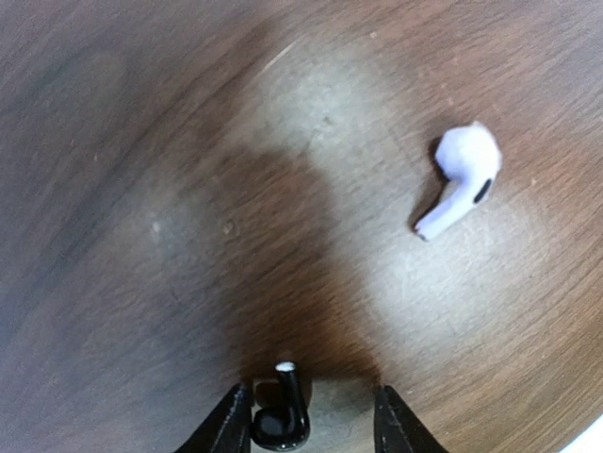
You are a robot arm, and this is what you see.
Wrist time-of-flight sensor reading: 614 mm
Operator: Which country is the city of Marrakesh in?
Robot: Morocco
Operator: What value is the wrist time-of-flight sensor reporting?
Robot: 614 mm
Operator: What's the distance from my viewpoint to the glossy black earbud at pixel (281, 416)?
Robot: 88 mm
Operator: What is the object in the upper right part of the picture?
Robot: It is a white wireless earbud with a short stem.
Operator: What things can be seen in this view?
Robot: White earbud, black earbud, gripper fingers, wooden surface
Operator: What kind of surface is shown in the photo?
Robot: Brown wood-grain surface
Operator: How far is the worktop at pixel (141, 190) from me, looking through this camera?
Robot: 80 mm
